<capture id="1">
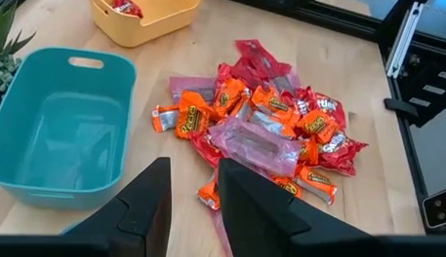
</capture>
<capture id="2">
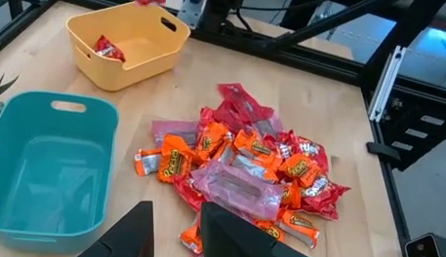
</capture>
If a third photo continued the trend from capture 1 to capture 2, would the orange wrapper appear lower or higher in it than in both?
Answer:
lower
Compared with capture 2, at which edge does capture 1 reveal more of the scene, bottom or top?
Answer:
bottom
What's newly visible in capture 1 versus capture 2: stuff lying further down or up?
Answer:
down
